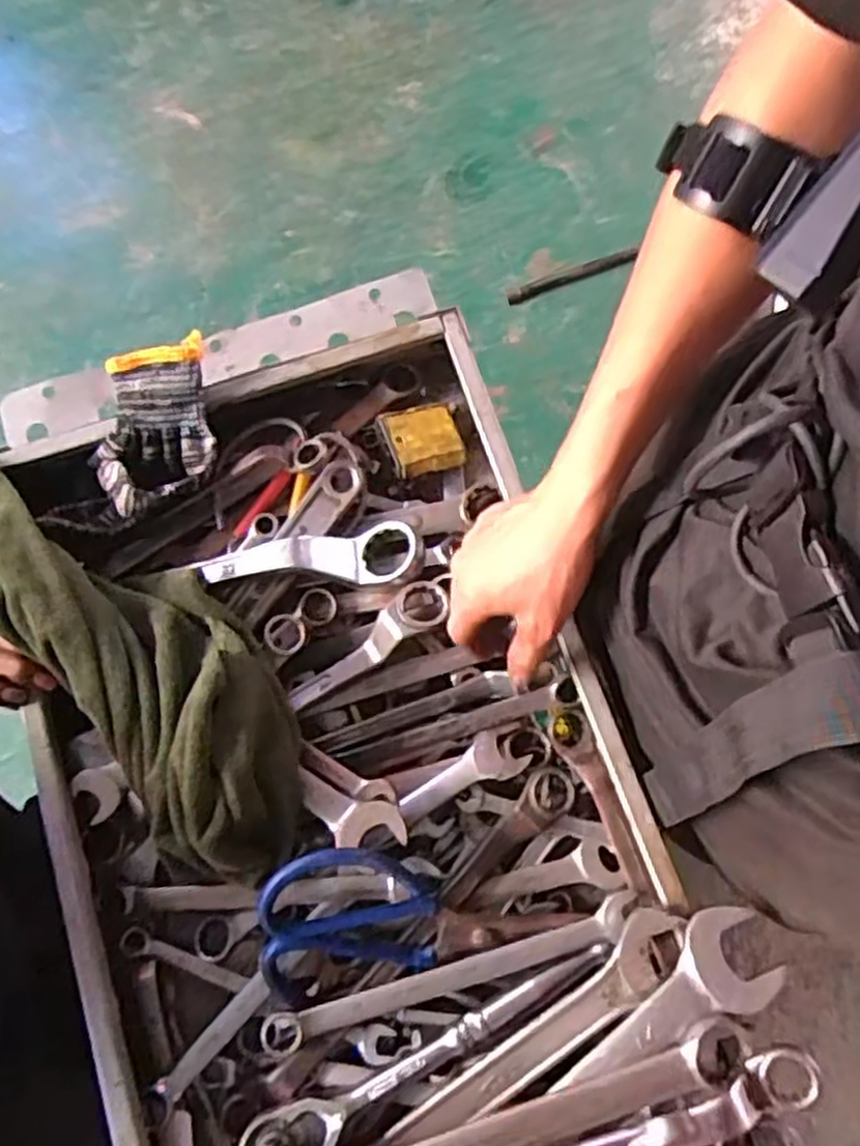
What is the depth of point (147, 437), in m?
0.51
